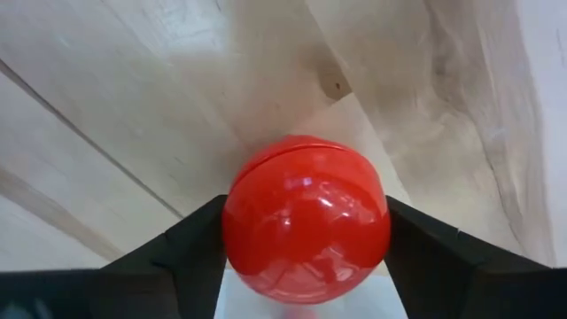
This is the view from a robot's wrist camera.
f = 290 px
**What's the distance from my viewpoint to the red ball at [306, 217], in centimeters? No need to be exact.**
About 8 cm.

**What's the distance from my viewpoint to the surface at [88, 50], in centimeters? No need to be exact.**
About 9 cm.

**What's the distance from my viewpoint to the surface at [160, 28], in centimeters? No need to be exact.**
About 9 cm.

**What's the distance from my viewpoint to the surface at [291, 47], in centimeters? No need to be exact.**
About 9 cm.

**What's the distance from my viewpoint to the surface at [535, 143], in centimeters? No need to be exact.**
About 12 cm.

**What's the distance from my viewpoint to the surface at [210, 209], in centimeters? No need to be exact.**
About 9 cm.

